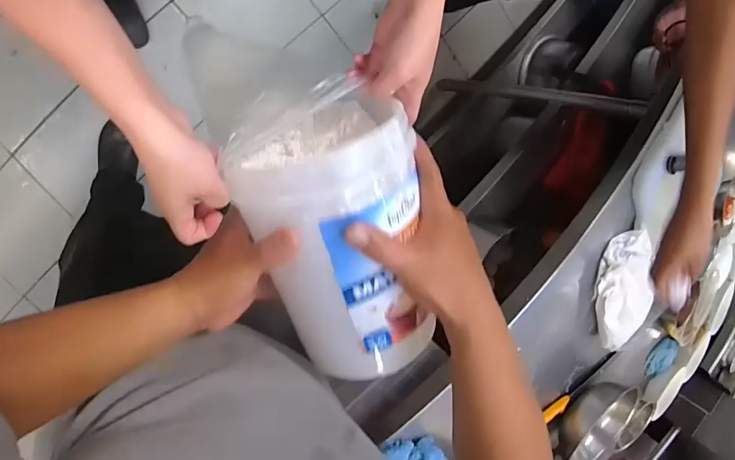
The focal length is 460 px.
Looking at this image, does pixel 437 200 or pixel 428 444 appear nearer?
pixel 437 200

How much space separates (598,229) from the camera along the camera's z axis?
2.417 ft

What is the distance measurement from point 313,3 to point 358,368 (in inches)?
43.40

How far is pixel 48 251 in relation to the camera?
42.24 inches

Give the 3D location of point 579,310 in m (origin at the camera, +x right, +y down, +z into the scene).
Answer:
(0.394, 0.152, 0.780)

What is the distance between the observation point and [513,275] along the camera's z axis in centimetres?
104.0

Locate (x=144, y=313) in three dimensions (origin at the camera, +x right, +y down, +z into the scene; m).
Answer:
(-0.174, 0.070, 0.335)

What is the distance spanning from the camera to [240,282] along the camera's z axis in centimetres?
36.4

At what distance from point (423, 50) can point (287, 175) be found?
6.10 inches

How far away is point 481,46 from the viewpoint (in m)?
1.520

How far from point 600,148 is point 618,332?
50.8cm

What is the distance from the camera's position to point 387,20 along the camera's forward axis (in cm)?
36.1

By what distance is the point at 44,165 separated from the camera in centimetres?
103.4

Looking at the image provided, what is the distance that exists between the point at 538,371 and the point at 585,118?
2.142ft

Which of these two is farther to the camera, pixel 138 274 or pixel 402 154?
pixel 138 274

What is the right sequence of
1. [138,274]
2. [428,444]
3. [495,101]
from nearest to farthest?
[138,274] → [428,444] → [495,101]

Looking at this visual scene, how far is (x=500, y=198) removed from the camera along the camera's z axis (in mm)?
1030

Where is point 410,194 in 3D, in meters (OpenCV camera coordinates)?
(0.035, -0.027, 0.368)

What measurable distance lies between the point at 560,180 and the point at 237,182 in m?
0.919

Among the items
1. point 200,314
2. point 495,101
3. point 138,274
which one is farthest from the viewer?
point 495,101

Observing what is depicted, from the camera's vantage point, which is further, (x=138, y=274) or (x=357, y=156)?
(x=138, y=274)

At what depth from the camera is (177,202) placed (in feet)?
1.048

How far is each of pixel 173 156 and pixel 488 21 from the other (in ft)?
4.914
